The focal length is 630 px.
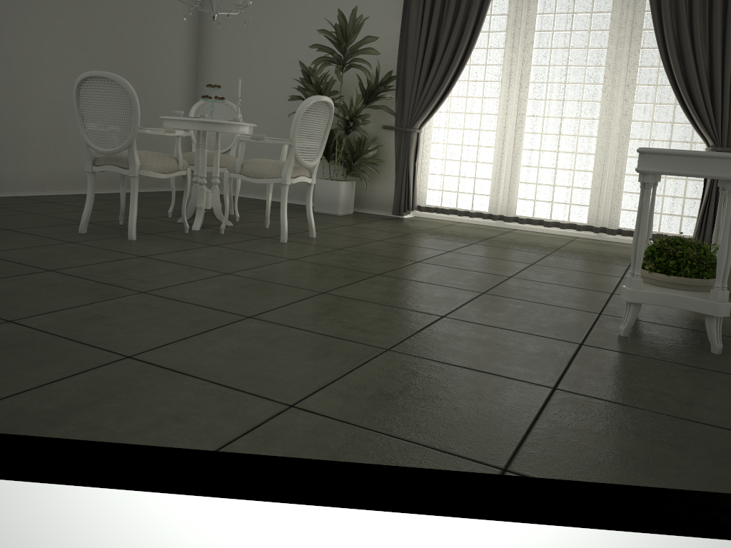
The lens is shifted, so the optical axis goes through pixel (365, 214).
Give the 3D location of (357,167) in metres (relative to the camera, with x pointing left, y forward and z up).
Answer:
(0.09, 6.75, 0.50)

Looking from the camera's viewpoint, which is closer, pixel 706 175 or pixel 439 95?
pixel 706 175

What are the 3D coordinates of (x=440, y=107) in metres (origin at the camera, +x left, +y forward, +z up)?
(-0.75, 6.35, 1.08)

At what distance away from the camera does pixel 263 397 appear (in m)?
1.75

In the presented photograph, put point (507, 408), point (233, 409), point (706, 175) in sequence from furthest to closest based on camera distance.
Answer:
point (706, 175) > point (507, 408) > point (233, 409)

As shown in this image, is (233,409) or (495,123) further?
(495,123)

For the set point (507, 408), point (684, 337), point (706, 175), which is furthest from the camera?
point (684, 337)

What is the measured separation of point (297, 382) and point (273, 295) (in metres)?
1.07

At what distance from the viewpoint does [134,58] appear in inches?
279

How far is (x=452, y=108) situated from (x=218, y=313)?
4443 mm

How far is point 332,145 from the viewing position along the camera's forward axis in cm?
667

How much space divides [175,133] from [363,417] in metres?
3.10

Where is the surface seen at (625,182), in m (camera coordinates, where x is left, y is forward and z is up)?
(-2.39, 5.79, 0.30)

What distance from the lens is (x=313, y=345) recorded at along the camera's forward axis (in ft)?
7.35

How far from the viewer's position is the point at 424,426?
1.65m

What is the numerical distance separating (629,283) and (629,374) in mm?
589

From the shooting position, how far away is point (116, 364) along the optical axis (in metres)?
1.92

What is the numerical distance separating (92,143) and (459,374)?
3076mm

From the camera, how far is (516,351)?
236cm

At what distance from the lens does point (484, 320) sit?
278 centimetres

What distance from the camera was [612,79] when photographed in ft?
18.9

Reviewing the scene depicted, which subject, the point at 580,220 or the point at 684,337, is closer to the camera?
the point at 684,337

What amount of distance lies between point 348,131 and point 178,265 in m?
3.27
